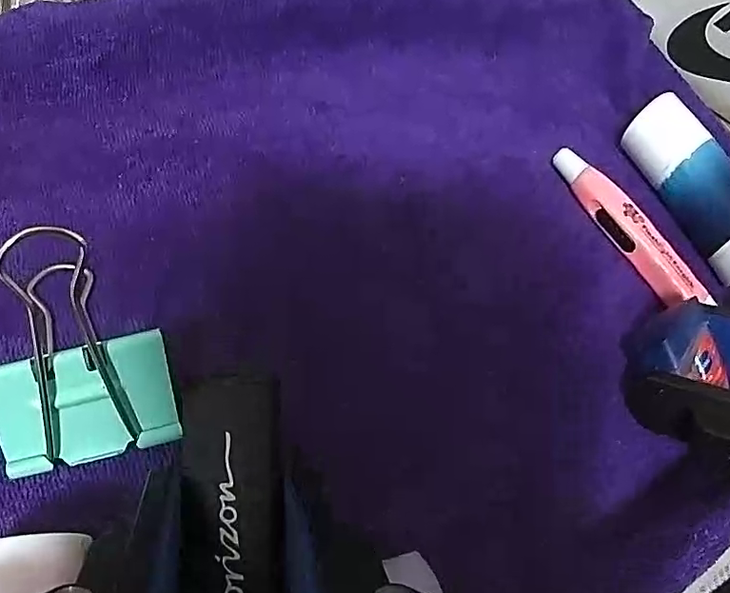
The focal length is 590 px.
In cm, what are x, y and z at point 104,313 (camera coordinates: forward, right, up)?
(13.5, -6.4, -0.4)

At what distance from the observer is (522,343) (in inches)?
6.57

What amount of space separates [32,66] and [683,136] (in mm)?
234

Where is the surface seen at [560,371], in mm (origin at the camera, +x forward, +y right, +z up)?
(166, 59, -21)

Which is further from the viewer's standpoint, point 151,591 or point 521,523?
point 521,523

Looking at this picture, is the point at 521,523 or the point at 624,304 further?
the point at 624,304

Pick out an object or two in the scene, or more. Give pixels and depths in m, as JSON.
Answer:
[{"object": "blue-and-white bottle", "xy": [700, 189], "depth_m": 0.202}, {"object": "pink tube", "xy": [634, 233], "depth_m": 0.193}, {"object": "mint binder clip", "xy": [77, 405], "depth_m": 0.109}, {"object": "purple towel", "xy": [286, 138], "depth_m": 0.181}]

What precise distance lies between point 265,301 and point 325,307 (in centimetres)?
1.6

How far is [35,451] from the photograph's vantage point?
0.107m

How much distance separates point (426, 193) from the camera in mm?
186

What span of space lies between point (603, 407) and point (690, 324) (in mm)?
39

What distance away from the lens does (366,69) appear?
206 mm

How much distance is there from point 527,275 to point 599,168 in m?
0.076

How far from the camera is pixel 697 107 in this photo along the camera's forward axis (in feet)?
0.754

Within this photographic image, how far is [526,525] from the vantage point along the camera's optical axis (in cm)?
14.0

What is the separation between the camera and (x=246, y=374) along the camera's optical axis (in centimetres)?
12.8

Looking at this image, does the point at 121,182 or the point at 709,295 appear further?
the point at 709,295

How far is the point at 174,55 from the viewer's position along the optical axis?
16.9cm
